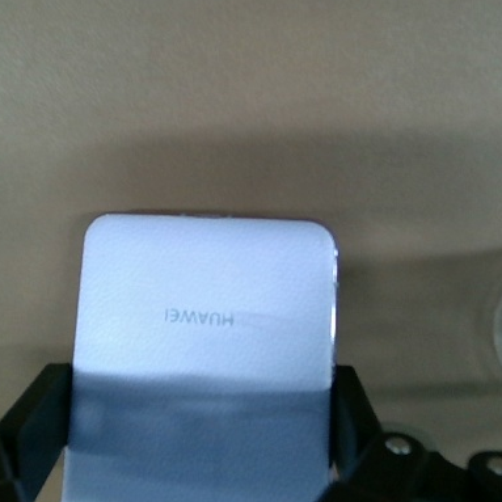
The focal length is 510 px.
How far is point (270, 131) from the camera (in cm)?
16.3
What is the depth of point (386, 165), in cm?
16.7
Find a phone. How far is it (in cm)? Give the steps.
Pixel: (203, 375)
Endpoints: (73, 361), (332, 372)
Size in pixels = √((332 - 73)² + (372 - 361)²) = 259 px
Real size ≈ 7.2 cm
Depth = focal length · real size / size in pixels = 510 · 7.2 / 259 = 14.2 cm
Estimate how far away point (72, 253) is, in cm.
16.4
